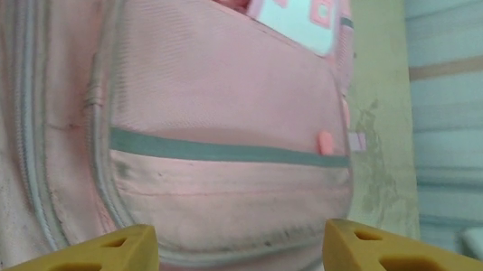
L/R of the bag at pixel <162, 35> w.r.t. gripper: left
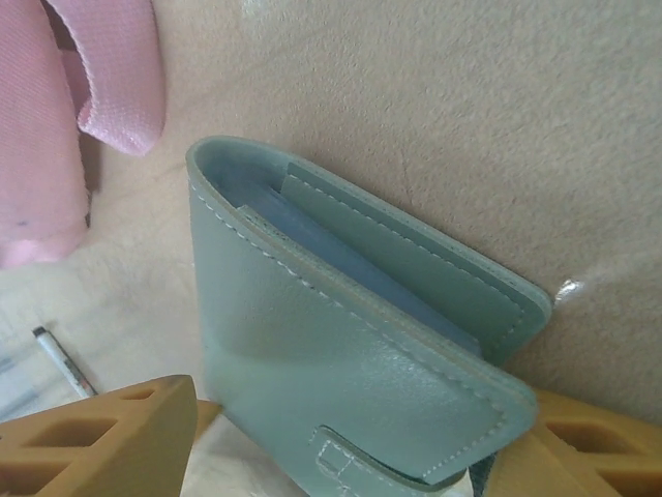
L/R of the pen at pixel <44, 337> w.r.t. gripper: left
